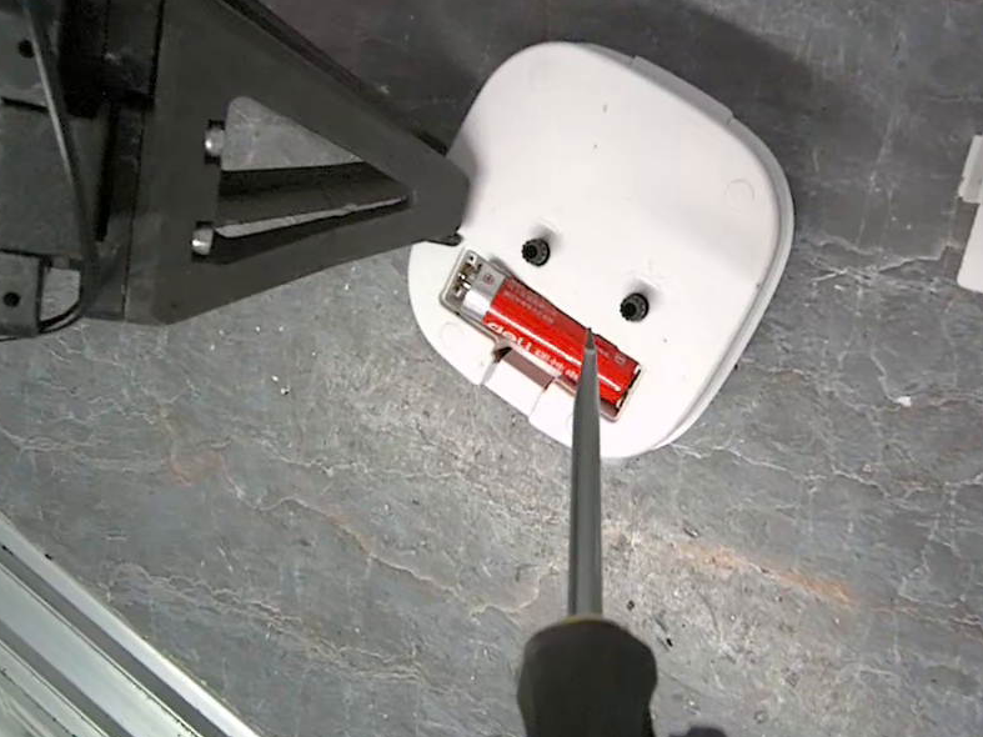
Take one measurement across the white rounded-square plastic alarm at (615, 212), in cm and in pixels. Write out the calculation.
Physical size ≈ 9.4 cm
Edge pixels: (515, 407), (683, 82)
Apparent size = √((683 − 515)² + (407 − 82)²) = 366 px
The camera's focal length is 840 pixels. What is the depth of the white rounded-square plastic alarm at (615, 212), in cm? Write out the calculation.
Distance from the camera = focal length × physical size ÷ apparent size = 840 × 9.4 ÷ 366 = 21.6 cm
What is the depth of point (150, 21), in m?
0.165
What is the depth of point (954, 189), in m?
0.225
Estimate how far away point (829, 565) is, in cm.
24.6
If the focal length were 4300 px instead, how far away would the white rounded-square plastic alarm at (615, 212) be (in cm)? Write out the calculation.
Distance from the camera = focal length × physical size ÷ apparent size = 4300 × 9.4 ÷ 366 = 110.4 cm
